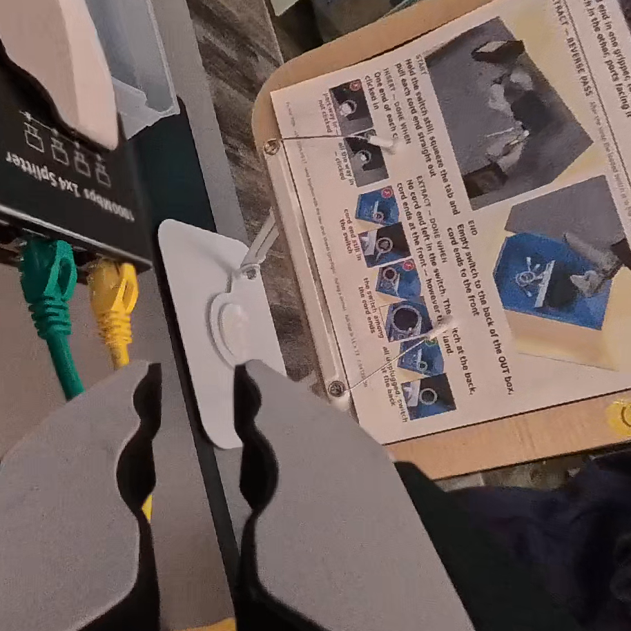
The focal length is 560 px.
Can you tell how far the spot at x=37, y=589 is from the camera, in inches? 2.5
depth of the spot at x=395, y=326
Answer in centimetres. 42.0
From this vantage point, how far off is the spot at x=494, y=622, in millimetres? 69
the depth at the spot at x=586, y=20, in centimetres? 45.0
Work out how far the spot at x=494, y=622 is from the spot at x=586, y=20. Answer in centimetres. 46.7
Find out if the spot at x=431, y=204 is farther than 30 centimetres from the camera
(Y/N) Y
